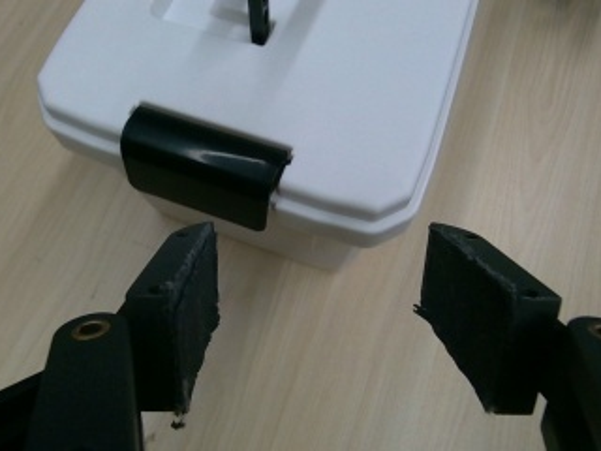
[request] From this vantage point, how far off is the black side latch at pixel (203, 168) in inches? Tell me briefly.
[reply] Estimated at 6.4 inches.
[request] How far back from the lens is point (301, 342) in inches? Tell me briefly.
[reply] Somewhere near 11.0 inches.
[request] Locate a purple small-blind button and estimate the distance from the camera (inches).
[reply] I can't find the purple small-blind button in this picture.
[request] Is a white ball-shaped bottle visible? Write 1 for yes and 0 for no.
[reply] 0
